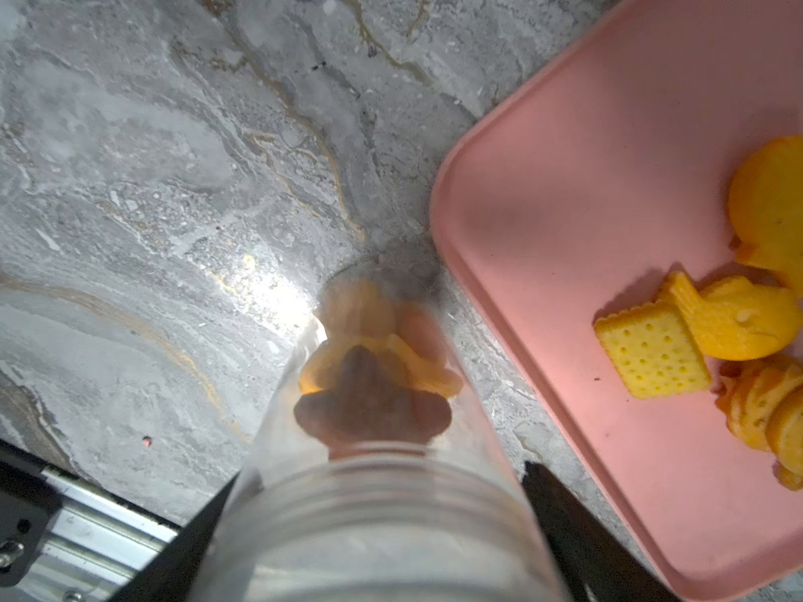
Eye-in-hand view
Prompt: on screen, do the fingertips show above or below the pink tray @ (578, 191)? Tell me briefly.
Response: In the frame, the fingertips are below the pink tray @ (578, 191).

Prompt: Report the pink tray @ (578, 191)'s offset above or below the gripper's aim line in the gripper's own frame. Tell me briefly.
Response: It's 6.0 cm up.

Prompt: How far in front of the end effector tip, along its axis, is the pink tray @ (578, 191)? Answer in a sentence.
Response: The forward offset of the pink tray @ (578, 191) from the gripper's fingertips along the gripper's pointing direction is 8.7 cm.

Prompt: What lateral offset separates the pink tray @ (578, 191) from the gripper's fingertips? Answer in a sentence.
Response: The off-center distance of the pink tray @ (578, 191) from the gripper centerline is 7.8 cm right.

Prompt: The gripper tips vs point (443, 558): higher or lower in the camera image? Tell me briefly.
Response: The gripper tips are higher in the camera image.

